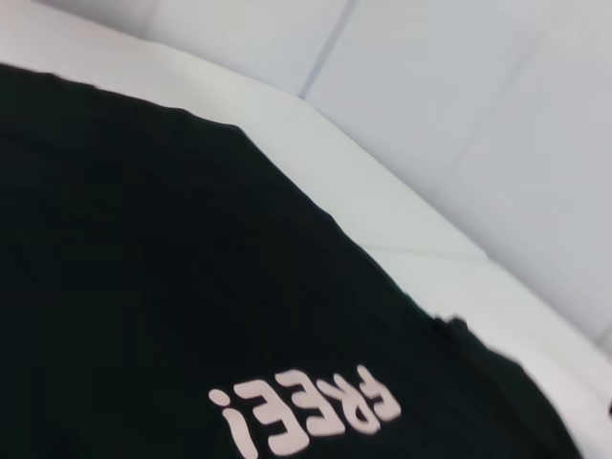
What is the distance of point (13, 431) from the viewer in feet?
0.826

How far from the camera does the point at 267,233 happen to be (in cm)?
56.7

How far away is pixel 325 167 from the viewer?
2.928 ft

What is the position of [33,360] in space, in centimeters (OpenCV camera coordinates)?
(-13.1, 6.4, 29.1)

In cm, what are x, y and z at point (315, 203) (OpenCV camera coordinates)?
(1.9, -3.7, 73.1)

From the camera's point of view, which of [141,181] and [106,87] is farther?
[106,87]

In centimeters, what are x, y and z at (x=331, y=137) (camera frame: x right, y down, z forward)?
(5.9, -17.9, 109.2)

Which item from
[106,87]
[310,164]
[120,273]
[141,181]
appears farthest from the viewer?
[310,164]

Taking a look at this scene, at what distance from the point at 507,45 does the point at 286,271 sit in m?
0.676

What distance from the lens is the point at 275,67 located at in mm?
1148

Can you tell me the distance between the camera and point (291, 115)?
3.510 feet

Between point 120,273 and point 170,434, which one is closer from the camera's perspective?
point 170,434

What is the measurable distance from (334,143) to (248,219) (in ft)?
1.717

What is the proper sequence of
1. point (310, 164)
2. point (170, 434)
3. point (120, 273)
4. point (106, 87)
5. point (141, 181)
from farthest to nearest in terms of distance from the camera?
1. point (310, 164)
2. point (106, 87)
3. point (141, 181)
4. point (120, 273)
5. point (170, 434)

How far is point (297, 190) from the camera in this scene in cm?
72.1

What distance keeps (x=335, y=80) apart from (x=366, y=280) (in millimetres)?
693

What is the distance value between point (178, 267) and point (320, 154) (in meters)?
0.547

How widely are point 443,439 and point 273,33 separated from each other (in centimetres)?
86.5

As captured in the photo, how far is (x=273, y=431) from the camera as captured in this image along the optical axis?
33.5 centimetres

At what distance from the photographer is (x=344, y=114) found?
117.8cm

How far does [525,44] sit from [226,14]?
507 mm

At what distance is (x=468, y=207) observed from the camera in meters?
1.015

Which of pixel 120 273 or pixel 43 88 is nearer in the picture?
pixel 120 273
